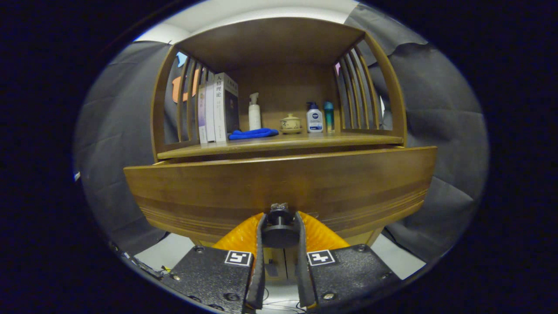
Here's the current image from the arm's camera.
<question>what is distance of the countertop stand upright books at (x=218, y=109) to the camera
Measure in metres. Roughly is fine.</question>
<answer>0.37</answer>
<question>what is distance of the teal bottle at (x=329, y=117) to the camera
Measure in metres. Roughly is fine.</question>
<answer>0.54</answer>
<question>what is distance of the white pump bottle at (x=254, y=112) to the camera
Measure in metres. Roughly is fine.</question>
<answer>0.50</answer>
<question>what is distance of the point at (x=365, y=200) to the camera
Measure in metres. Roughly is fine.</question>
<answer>0.15</answer>
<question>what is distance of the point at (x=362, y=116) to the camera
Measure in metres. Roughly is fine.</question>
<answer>0.40</answer>
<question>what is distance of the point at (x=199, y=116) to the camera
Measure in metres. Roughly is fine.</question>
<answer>0.37</answer>
